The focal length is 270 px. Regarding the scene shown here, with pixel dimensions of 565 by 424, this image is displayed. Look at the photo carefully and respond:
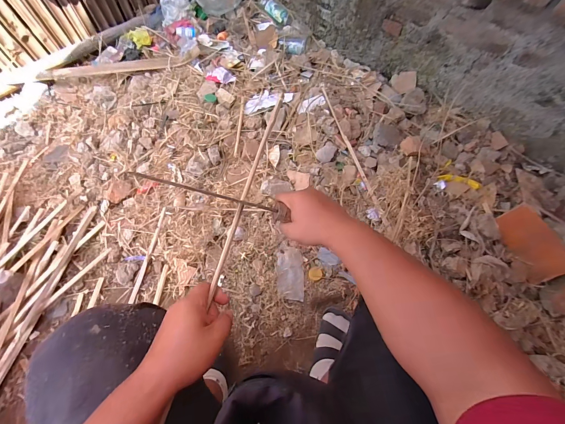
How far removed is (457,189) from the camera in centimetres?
88.2

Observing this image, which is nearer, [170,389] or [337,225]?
[170,389]

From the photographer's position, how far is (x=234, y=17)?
122.2cm

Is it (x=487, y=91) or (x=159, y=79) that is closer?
(x=487, y=91)

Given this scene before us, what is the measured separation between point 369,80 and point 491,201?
1.977ft

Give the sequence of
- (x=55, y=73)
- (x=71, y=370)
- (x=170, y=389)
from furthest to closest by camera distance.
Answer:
1. (x=55, y=73)
2. (x=71, y=370)
3. (x=170, y=389)

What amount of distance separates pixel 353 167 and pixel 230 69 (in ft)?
2.026

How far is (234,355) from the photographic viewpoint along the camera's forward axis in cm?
69.8

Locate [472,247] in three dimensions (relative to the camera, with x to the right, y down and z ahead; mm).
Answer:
(533, 99, 767)

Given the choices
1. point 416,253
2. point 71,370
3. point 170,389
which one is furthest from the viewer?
point 416,253

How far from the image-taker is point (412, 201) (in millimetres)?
814

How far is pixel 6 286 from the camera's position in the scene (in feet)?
2.340

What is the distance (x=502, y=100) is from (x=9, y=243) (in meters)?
1.600

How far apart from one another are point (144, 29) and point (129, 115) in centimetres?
43.1

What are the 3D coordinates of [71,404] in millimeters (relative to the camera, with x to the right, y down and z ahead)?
(-228, 208, 295)

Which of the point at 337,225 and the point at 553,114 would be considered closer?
the point at 337,225

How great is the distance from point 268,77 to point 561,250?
1.079 meters

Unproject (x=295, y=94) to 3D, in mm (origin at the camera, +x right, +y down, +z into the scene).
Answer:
(47, -438, 1016)

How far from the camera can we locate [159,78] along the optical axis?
1.065 m

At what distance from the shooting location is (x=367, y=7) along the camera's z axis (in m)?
0.971

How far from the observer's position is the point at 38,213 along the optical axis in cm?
82.6

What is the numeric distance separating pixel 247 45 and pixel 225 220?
2.587 ft

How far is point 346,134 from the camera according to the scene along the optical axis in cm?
92.8
